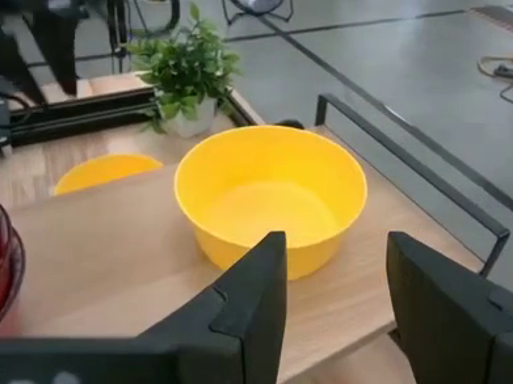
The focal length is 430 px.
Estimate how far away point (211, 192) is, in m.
0.298
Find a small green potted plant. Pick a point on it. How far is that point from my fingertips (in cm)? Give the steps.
Where the fingertips would meet: pixel (338, 244), depth ≈ 10.9 cm
Small green potted plant: pixel (188, 66), depth ≈ 58.0 cm
Forward = object depth − fingertip depth = 58.0 − 10.9 = 47.1 cm
Right of the fingertips ≈ -15.9 cm
Down from the fingertips ≈ -16.3 cm
Distance = √(forward² + right² + down²) = √(47.1² + (-15.9)² + (-16.3)²) = 52.3 cm
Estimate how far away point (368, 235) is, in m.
0.303
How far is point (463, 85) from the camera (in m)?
2.708
